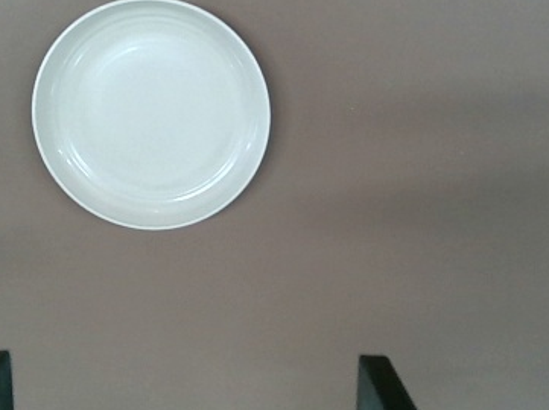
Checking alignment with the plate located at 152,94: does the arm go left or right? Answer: Left.
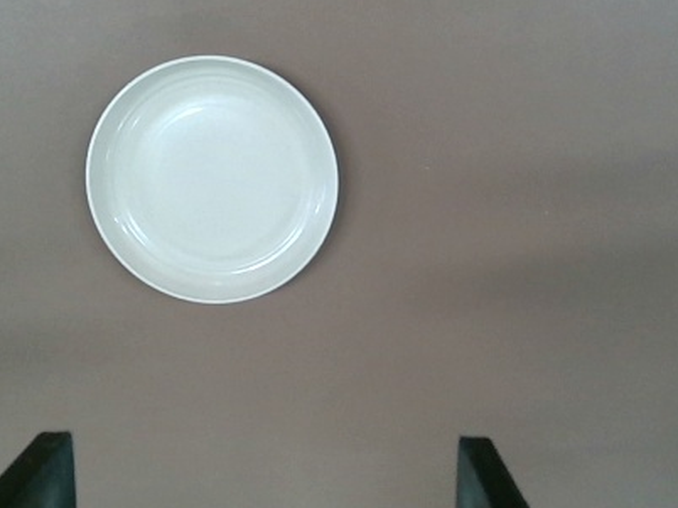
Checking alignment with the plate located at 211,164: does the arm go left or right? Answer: Left.
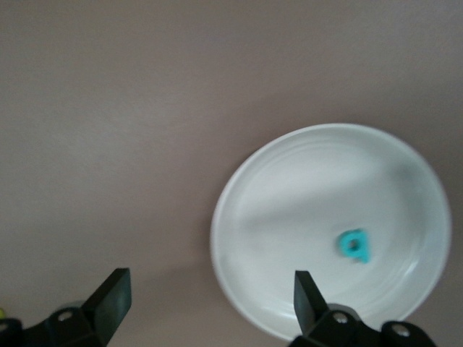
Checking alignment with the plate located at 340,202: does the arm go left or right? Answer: Right.
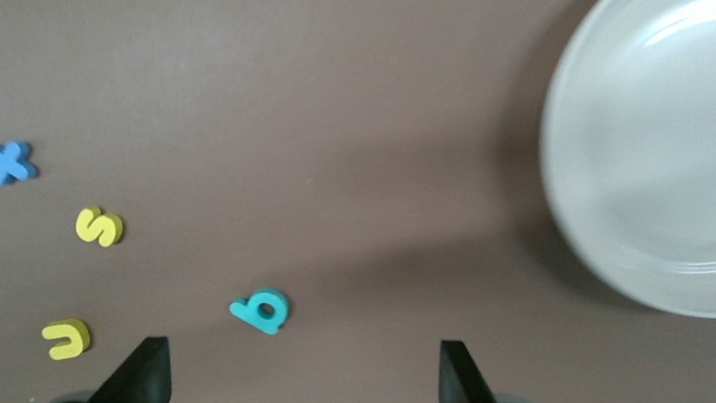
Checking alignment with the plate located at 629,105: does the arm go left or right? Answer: Right.
